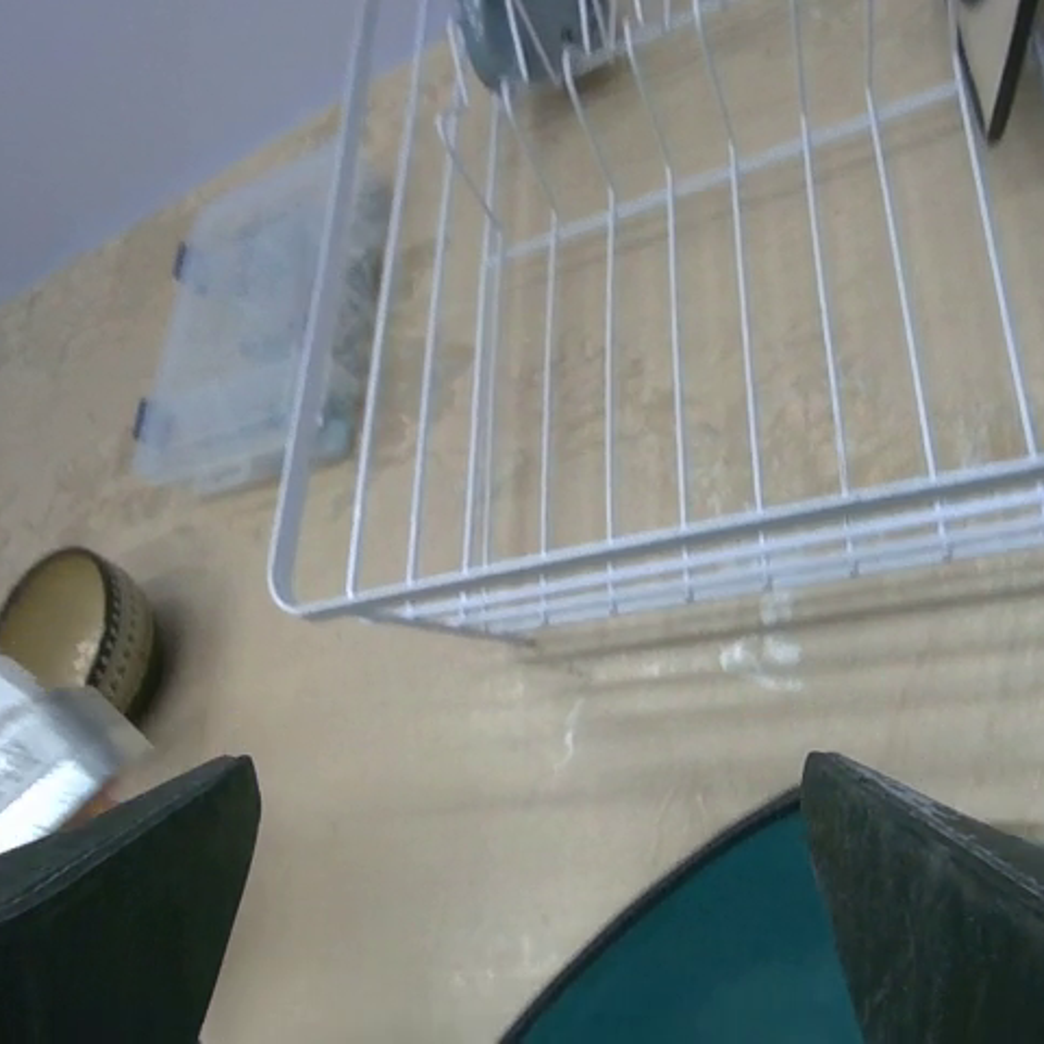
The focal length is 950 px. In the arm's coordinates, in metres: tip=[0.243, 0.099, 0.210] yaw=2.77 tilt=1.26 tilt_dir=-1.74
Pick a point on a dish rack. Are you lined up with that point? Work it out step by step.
Dish rack: pixel (805, 342)
Spot straight below the gripper: (870, 886)
Gap right in the picture: about 0.010 m (measured in the arm's xy plane; from this camera angle, the point appears left of the landing spot)
Gap up in the picture: about 0.209 m
Picture right, in the arm's axes = (cos(yaw), sin(yaw)) = (cos(2.77), sin(2.77)) = (-0.932, 0.363)
Picture up, in the arm's axes = (-sin(yaw), cos(yaw)) = (-0.363, -0.932)
Move = gap right * picture right + gap up * picture up = 0.010 * (-0.932, 0.363) + 0.209 * (-0.363, -0.932) = (-0.085, -0.191) m
Goal = tip + move = (0.243, 0.099) + (-0.085, -0.191) = (0.158, -0.092) m
Length of the move = sqrt((-0.085)^2 + (-0.191)^2) = 0.209 m
Lined up (within 0.02 m)? 0.209 >= 0.02, so no
